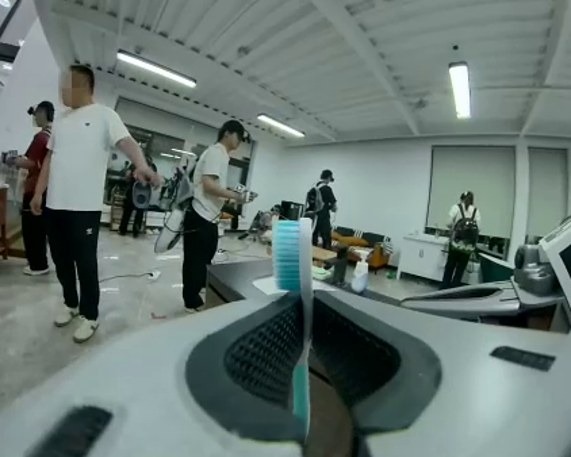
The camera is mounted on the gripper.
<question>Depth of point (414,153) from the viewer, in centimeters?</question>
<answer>Around 335.0 cm.</answer>
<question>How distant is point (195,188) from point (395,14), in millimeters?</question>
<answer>roughly 2275 mm</answer>
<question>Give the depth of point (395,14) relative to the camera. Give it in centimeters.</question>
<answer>Somewhere near 100.8 cm.</answer>
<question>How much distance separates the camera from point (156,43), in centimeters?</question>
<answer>Estimated at 169.0 cm.</answer>
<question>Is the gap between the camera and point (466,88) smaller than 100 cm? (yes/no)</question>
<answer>No</answer>
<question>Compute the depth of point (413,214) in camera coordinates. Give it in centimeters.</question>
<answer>Point (413,214) sits about 346.5 cm away.</answer>
